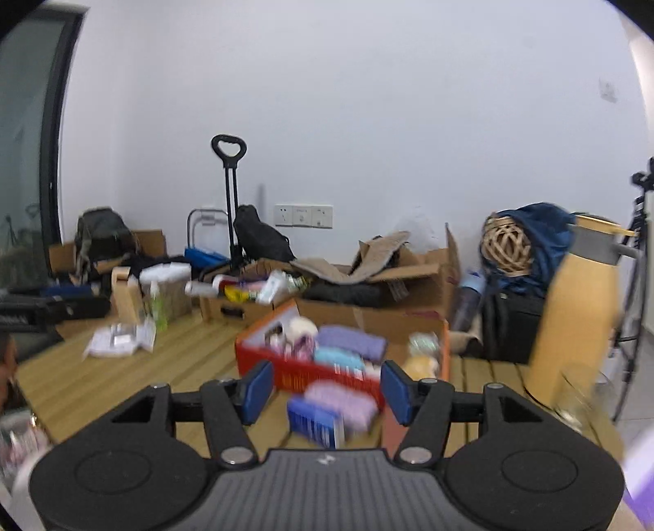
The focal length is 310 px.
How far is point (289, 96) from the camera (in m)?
1.057
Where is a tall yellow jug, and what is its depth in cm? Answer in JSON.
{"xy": [580, 314], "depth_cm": 33.0}
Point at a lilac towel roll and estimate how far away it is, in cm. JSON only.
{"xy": [371, 347], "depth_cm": 55.5}
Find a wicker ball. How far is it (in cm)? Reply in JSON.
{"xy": [505, 242], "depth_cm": 82.1}
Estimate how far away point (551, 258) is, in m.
0.726
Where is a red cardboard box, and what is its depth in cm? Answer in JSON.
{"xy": [294, 375], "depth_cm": 44.1}
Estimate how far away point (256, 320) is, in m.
0.669
